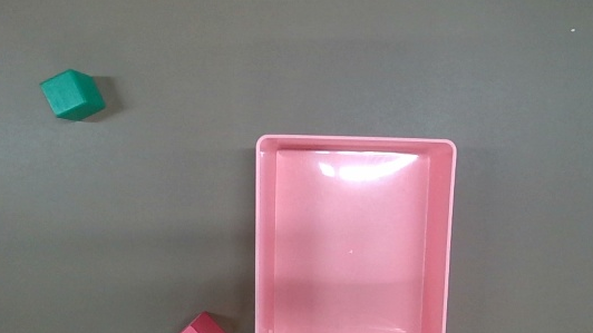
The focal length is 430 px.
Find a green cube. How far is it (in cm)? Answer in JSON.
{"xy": [73, 94], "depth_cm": 56.5}
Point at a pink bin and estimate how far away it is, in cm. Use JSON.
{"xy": [352, 245], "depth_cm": 62.9}
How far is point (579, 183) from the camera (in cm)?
61.0
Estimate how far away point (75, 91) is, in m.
0.56
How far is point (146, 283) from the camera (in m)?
0.64
